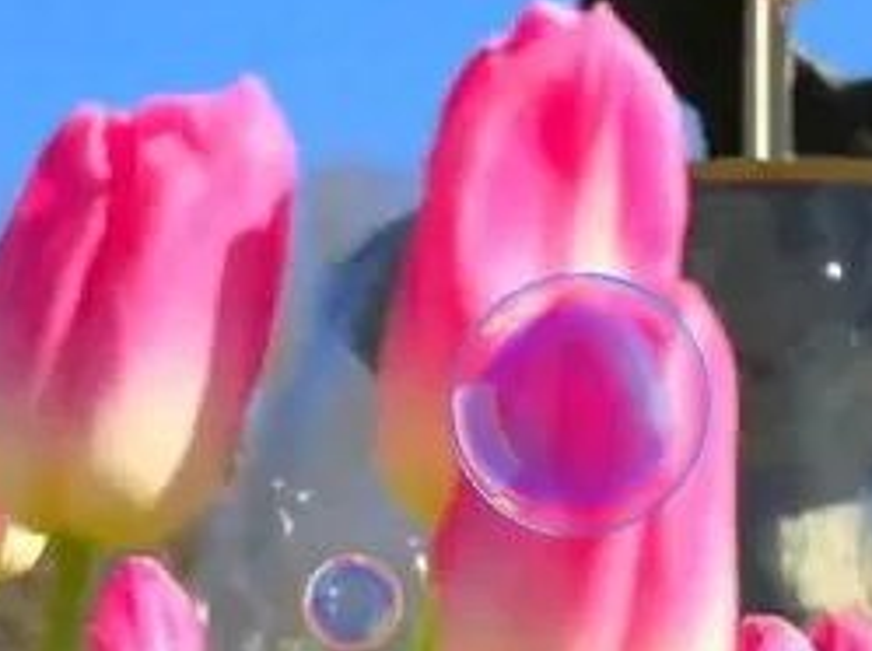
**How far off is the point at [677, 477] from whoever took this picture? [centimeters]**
Maybe 74.3 cm.

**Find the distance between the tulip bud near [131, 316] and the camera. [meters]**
Around 0.756 m.

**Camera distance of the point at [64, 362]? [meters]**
Estimated at 0.757 m.

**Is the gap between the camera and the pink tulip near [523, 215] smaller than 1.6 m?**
Yes

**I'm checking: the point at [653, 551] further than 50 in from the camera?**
No

